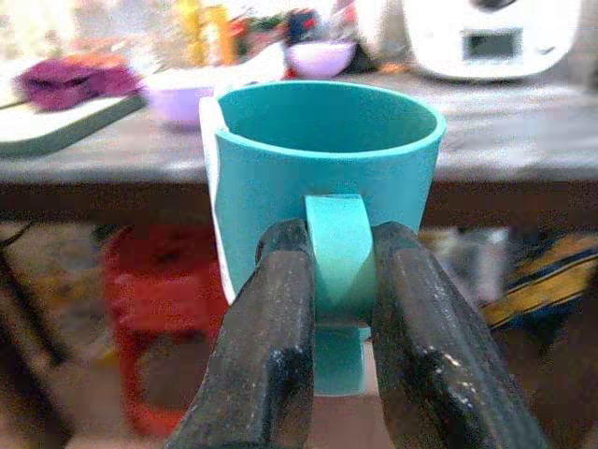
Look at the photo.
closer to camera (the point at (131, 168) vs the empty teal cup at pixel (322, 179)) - the empty teal cup at pixel (322, 179)
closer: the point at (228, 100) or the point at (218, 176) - the point at (218, 176)
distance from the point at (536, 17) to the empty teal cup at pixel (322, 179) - 83 cm
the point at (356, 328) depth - 9 cm
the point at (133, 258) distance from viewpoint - 80 cm
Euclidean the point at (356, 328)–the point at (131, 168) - 39 cm
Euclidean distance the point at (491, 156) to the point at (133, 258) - 70 cm
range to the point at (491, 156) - 38 cm
